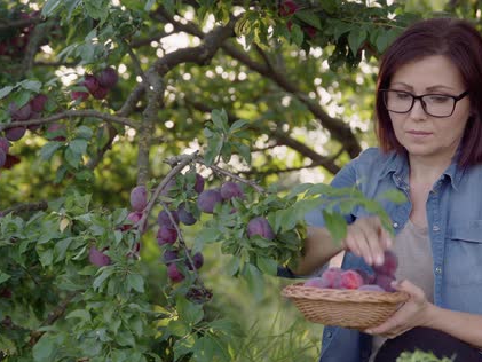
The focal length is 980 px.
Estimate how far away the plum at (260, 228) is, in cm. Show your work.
Endpoints: (247, 230), (273, 231)
Physical span ≈ 5.1 cm
Span in the image = sqrt((273 - 247)^2 + (231 - 230)^2) = 26 px
Distance = focal length * physical span / span in the image = 980 * 5.1 / 26 = 192.2 cm
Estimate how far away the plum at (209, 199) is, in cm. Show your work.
Endpoints: (197, 201), (222, 201)
Physical span ≈ 5.1 cm
Span in the image = 222 - 197 = 25 px
Distance = focal length * physical span / span in the image = 980 * 5.1 / 25 = 199.9 cm
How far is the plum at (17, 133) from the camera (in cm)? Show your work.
Endpoints: (5, 135), (26, 130)
Physical span ≈ 5.6 cm
Span in the image = sqrt((26 - 5)^2 + (135 - 130)^2) = 22 px
Distance = focal length * physical span / span in the image = 980 * 5.6 / 22 = 249.5 cm
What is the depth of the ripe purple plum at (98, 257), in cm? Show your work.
Endpoints: (89, 249), (110, 263)
Physical span ≈ 5.2 cm
Span in the image = sqrt((110 - 89)^2 + (263 - 249)^2) = 25 px
Distance = focal length * physical span / span in the image = 980 * 5.2 / 25 = 203.8 cm
